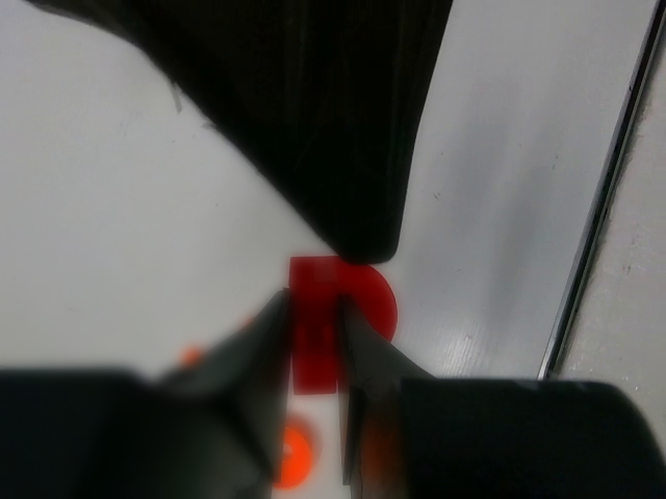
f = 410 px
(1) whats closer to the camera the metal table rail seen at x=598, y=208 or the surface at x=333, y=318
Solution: The surface at x=333, y=318.
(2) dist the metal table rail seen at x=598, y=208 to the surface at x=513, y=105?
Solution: 3.9 in.
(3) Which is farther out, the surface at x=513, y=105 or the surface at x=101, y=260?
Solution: The surface at x=101, y=260.
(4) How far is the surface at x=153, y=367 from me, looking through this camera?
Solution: 13.6 in.
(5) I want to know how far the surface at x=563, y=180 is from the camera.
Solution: 11.9 in.
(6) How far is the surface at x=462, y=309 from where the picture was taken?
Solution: 12.1 in.
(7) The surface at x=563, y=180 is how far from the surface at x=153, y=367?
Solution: 14.2 in.
